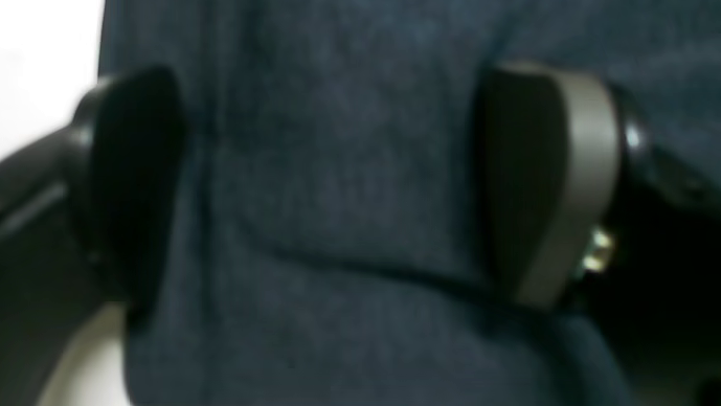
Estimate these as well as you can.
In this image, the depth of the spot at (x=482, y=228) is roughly 4in.
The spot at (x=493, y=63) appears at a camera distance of 4in.
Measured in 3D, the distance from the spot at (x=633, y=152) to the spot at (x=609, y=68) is 2in.
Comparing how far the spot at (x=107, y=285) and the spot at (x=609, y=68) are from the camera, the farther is the spot at (x=609, y=68).
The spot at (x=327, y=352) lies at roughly 4in from the camera.
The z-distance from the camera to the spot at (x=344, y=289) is 4in.
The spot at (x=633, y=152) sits 3in from the camera.
